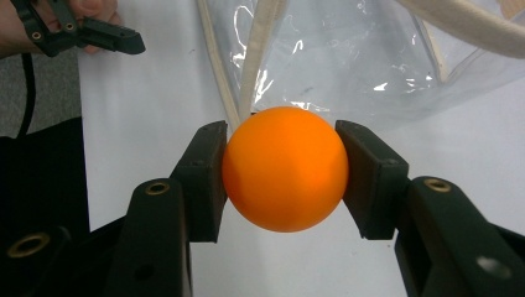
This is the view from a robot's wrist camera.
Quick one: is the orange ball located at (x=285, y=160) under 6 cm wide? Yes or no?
Yes

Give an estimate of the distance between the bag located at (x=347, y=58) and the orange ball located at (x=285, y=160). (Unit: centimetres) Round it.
roughly 26 cm

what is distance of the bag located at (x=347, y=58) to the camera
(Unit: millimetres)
Around 305 mm.

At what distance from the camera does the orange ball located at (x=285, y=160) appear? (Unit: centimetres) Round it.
Somewhere near 8 cm.

